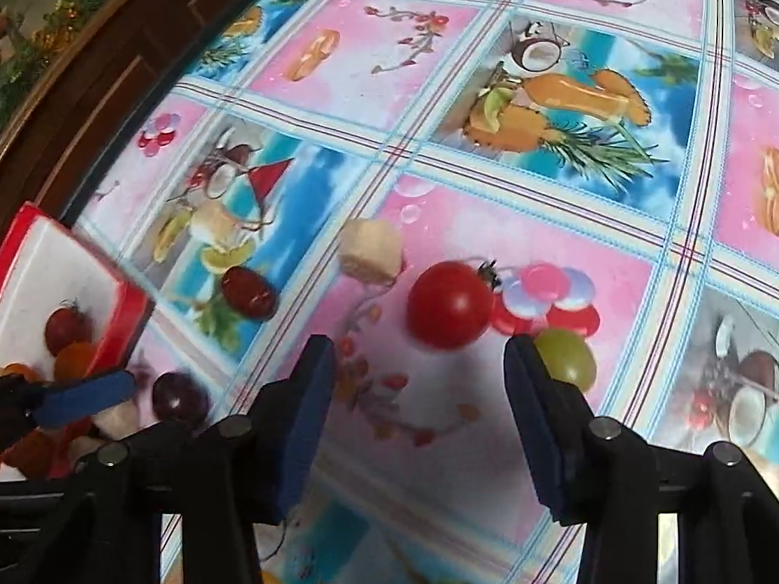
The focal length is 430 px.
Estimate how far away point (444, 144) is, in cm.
20.8
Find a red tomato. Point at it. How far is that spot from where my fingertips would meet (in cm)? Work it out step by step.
Where the fingertips would meet: at (420, 356), depth ~ 12.9 cm
Red tomato: at (450, 300), depth ~ 14.4 cm
Ahead = object depth - fingertip depth = 14.4 - 12.9 = 1.5 cm
Right of the fingertips ~ 1.0 cm
Down from the fingertips ~ -1.6 cm
Distance = sqrt(ahead**2 + right**2 + down**2) = sqrt(1.5**2 + 1.0**2 + (-1.6)**2) = 2.4 cm
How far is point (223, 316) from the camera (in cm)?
19.4
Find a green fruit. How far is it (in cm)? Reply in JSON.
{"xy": [571, 362], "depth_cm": 12.9}
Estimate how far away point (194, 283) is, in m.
0.21
